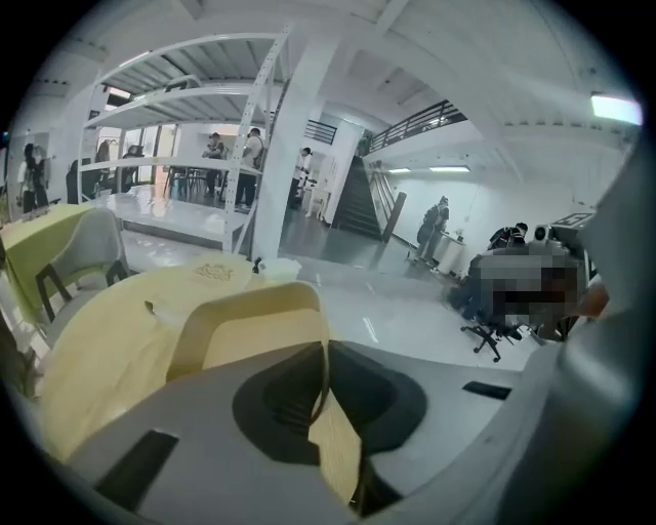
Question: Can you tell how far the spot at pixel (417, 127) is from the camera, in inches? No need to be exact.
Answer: 129 in

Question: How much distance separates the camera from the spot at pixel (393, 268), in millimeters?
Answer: 2224 mm

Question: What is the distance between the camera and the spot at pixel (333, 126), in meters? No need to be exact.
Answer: 5.78 m

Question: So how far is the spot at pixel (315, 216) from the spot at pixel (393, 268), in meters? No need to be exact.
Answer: 2.66 m

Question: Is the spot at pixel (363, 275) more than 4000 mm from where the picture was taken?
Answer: No

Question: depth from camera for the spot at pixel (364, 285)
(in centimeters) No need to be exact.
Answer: 197 cm

